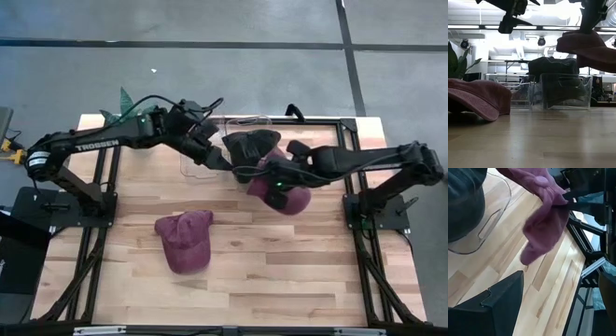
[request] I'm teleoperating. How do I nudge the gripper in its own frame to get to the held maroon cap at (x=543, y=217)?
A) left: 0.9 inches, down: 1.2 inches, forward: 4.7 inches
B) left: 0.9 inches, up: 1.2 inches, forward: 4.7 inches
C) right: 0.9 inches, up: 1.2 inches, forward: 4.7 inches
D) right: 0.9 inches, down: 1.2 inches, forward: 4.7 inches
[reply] B
